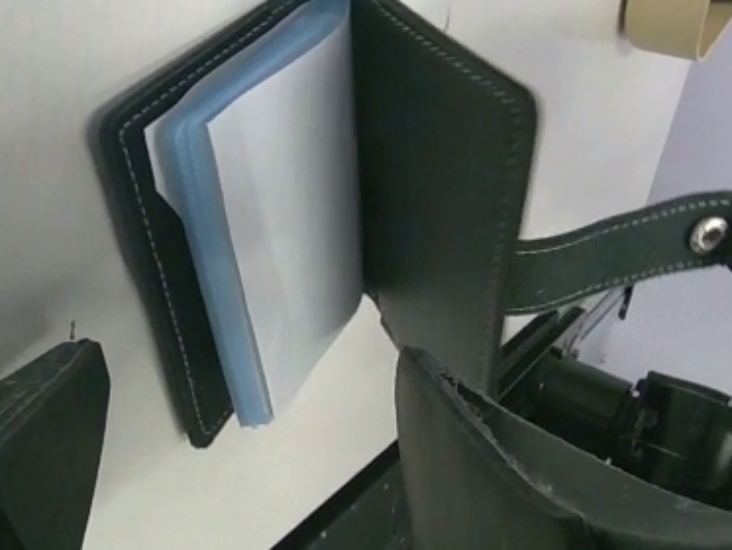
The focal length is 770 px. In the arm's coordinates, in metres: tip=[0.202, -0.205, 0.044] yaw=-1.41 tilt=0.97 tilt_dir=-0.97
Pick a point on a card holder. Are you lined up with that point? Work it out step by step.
Card holder: at (444, 120)
Where the gripper would land, going straight down: (105, 282)
Error right in the image ≈ 0.058 m
Error up in the image ≈ 0.031 m
Image right, in the arm's axes = (cos(yaw), sin(yaw)) = (cos(-1.41), sin(-1.41)) = (0.160, -0.987)
Image up, in the arm's axes = (-sin(yaw), cos(yaw)) = (0.987, 0.160)
Move = error right * image right + error up * image up = 0.058 * (0.160, -0.987) + 0.031 * (0.987, 0.160) = (0.040, -0.052) m
Goal = tip + move = (0.202, -0.205) + (0.040, -0.052) = (0.242, -0.257) m
Length of the move = sqrt(0.040^2 + (-0.052)^2) = 0.066 m
Lined up (within 0.02 m)? 0.066 >= 0.02, so no
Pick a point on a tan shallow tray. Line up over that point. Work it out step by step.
Tan shallow tray: at (676, 18)
Where the gripper would land, going straight down: (105, 282)
Error right in the image ≈ 0.378 m
Error up in the image ≈ -0.007 m (as if seen from straight overhead; perspective puts the point's pixel above the landing spot)
Image right, in the arm's axes = (cos(yaw), sin(yaw)) = (cos(-1.41), sin(-1.41)) = (0.160, -0.987)
Image up, in the arm's axes = (-sin(yaw), cos(yaw)) = (0.987, 0.160)
Move = error right * image right + error up * image up = 0.378 * (0.160, -0.987) + (-0.007) * (0.987, 0.160) = (0.054, -0.374) m
Goal = tip + move = (0.202, -0.205) + (0.054, -0.374) = (0.256, -0.579) m
Length of the move = sqrt(0.054^2 + (-0.374)^2) = 0.378 m
Lined up before the move (within 0.02 m)? 0.378 >= 0.02, so no
